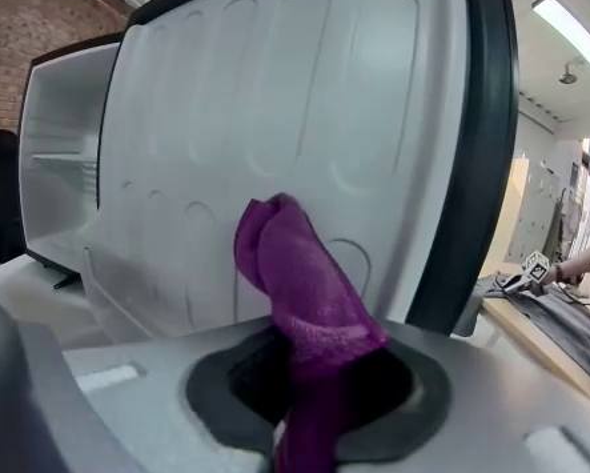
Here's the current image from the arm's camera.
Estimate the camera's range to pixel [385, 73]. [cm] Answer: The camera is 8cm from pixel [385, 73].
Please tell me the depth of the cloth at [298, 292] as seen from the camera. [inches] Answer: The depth is 4in.
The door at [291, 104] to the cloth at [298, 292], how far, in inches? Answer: Around 4in, point to point.
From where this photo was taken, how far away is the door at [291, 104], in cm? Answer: Close to 10cm.
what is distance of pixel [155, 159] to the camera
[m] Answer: Depth: 0.16m.
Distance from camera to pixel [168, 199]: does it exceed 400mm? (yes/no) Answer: No
